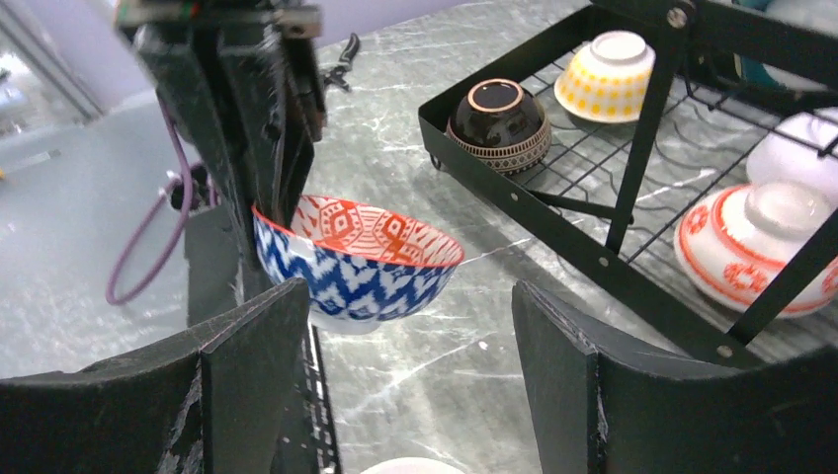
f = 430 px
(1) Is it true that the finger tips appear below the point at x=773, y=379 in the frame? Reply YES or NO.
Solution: NO.
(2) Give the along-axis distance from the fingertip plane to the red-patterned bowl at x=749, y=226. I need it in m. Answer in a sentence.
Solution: The forward distance from the fingertips along the approach axis to the red-patterned bowl at x=749, y=226 is 0.120 metres.
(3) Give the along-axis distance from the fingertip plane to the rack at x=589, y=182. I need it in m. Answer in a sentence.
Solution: The forward distance from the fingertips along the approach axis to the rack at x=589, y=182 is 0.251 metres.
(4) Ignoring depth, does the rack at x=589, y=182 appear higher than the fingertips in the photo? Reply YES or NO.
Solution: YES.
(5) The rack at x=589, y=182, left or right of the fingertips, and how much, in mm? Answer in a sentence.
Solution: The horizontal offset in the image from the tool tip to the rack at x=589, y=182 is 176 millimetres to the right.
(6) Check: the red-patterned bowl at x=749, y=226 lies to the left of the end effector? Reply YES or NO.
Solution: NO.
